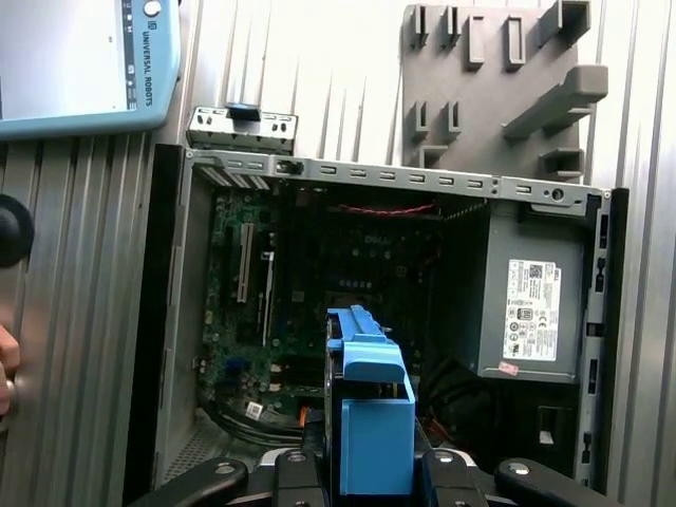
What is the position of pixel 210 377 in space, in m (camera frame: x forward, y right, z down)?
(0.452, -0.139, 0.129)

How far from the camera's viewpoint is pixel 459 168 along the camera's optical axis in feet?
1.57

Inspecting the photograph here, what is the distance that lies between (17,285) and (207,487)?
0.50 m

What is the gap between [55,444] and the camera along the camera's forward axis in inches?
18.31

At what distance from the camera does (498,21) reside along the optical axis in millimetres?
483

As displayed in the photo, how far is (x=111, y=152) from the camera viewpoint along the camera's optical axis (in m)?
0.48

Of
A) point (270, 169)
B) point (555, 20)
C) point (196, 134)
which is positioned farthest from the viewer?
point (555, 20)

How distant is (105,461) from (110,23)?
0.48m

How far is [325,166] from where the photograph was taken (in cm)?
30.7

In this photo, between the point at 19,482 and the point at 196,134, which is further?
the point at 19,482

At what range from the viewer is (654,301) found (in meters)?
0.49

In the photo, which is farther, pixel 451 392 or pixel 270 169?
pixel 451 392

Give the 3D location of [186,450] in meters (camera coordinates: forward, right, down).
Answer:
(0.396, -0.145, 0.183)

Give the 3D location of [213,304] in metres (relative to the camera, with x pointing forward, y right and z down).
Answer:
(0.456, -0.136, 0.050)

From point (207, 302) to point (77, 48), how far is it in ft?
1.01

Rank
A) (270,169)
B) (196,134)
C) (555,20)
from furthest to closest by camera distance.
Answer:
1. (555,20)
2. (196,134)
3. (270,169)

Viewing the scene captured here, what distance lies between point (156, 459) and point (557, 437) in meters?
0.31

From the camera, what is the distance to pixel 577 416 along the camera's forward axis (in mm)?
320

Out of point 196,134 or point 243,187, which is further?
point 243,187

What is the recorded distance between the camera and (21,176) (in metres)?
0.47

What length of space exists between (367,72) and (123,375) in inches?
17.60

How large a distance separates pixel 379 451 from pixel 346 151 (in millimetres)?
412

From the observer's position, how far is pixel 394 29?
48.9 centimetres
